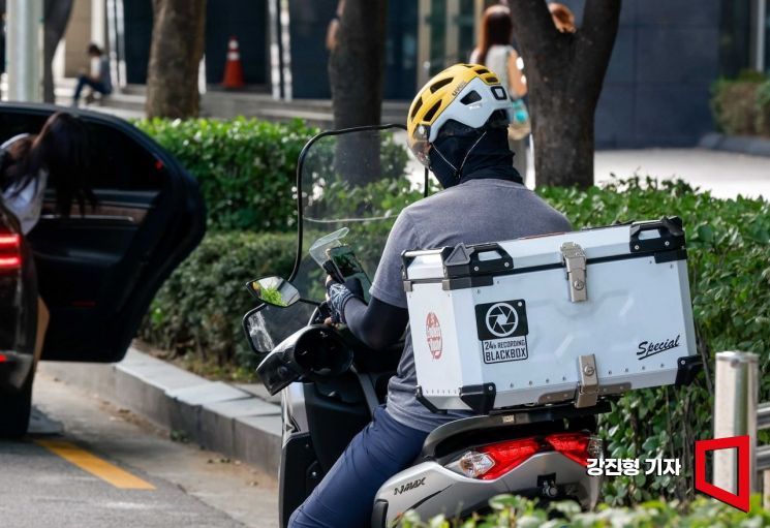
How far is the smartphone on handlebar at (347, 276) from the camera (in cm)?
729.0
